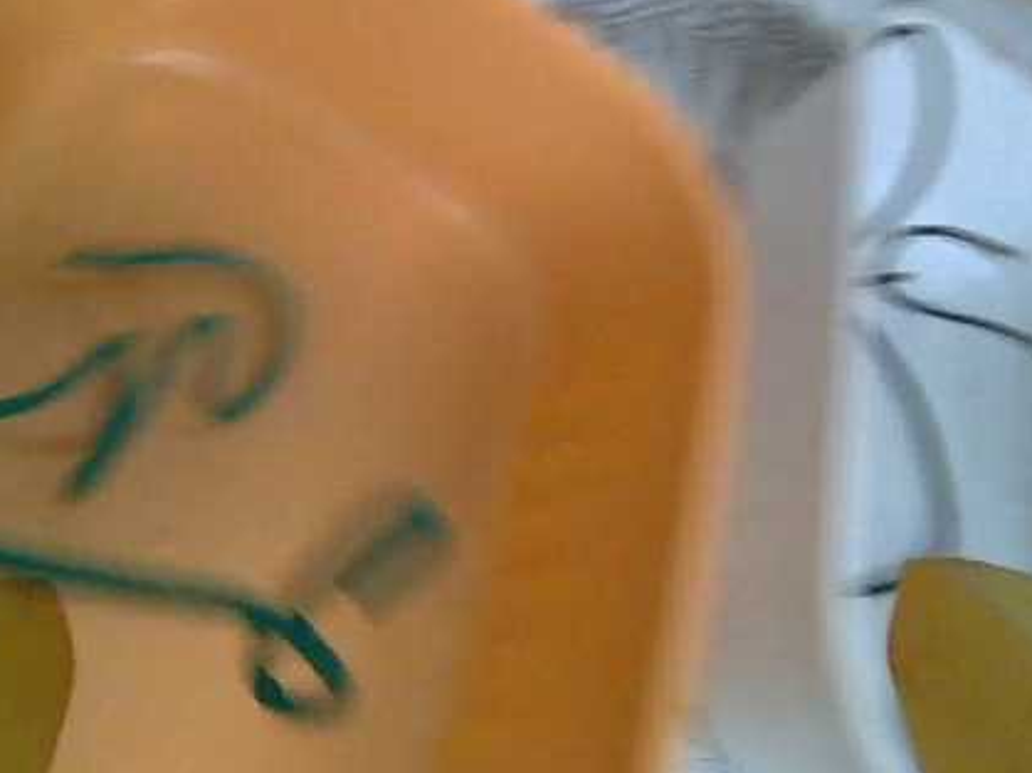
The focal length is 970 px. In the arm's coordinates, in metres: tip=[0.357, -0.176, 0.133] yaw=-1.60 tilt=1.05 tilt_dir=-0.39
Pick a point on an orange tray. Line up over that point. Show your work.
Orange tray: pixel (181, 40)
Where the gripper would land: (171, 697)
Offset right in the picture ≈ -0.021 m
Offset up in the picture ≈ 0.135 m
Picture right, in the arm's axes = (cos(yaw), sin(yaw)) = (cos(-1.60), sin(-1.60)) = (-0.029, -1.000)
Picture up, in the arm's axes = (-sin(yaw), cos(yaw)) = (1.000, -0.029)
Move = offset right × picture right + offset up × picture up = -0.021 × (-0.029, -1.000) + 0.135 × (1.000, -0.029) = (0.136, 0.017) m
New position = tip + move = (0.357, -0.176) + (0.136, 0.017) = (0.493, -0.159) m
Distance to move = √(0.136² + 0.017²) = 0.137 m
Lined up before the move (within 0.02 m)? 0.137 ≥ 0.02, so no
